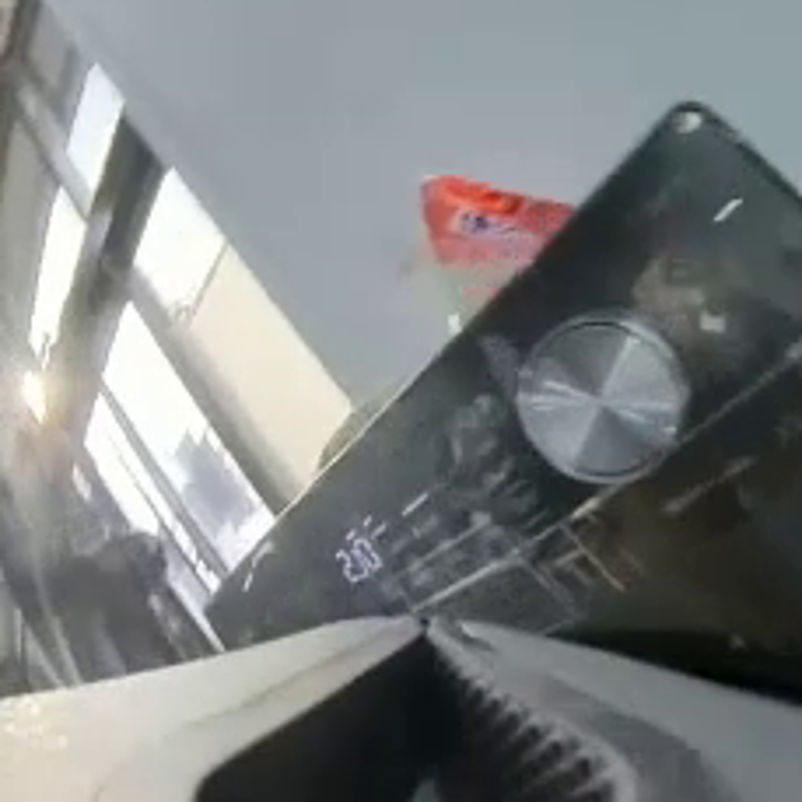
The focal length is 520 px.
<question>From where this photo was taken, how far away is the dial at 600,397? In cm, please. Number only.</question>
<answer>19.9</answer>
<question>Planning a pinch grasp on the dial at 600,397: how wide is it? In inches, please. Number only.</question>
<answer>2.6</answer>
